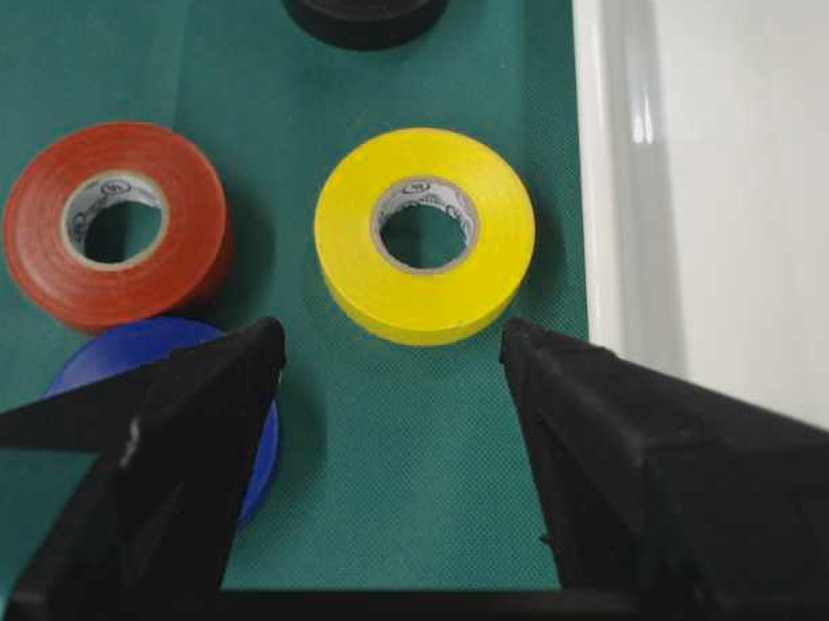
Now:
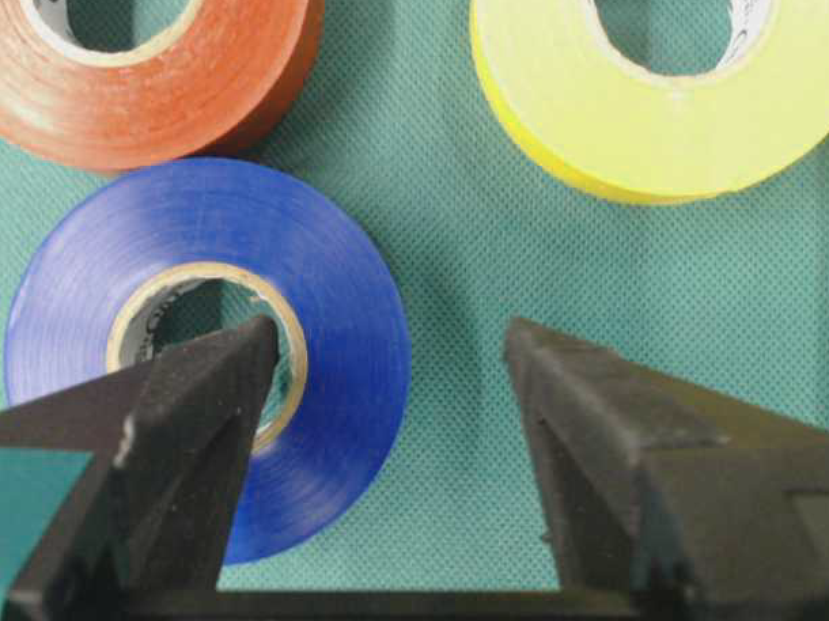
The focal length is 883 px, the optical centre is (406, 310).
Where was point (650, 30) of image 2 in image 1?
[421, 250]
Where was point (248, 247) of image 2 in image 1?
hidden
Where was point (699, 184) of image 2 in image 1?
[441, 324]
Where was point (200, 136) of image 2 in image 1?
[161, 304]
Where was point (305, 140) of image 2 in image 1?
[221, 315]
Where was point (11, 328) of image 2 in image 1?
hidden
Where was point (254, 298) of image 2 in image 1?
hidden
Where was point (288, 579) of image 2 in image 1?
hidden
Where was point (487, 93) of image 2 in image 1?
[327, 284]
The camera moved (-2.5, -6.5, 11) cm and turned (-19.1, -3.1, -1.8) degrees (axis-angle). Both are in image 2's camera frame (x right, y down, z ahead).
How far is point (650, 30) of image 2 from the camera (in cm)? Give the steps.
Same point in image 1: (421, 250)
Lens distortion: small
With the camera's turn undone = (421, 250) rotated by (19.1, 3.1, 1.8) degrees = (480, -64)
Parallax in x = 480 - 650 = -170 px
Pixels from centre = 480 - 406 = 74 px
Depth = (focal length * move right - pixels from centre * move ahead) / parallax = (883 * (-2.5) - 74 * 11) / (-170) = (-2207.5 - 814) / (-170) = -3021.5 / (-170) = 17.8 cm
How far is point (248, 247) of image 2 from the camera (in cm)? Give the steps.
Same point in image 1: hidden, so can't triangulate
Estimated depth: about 16.0 cm
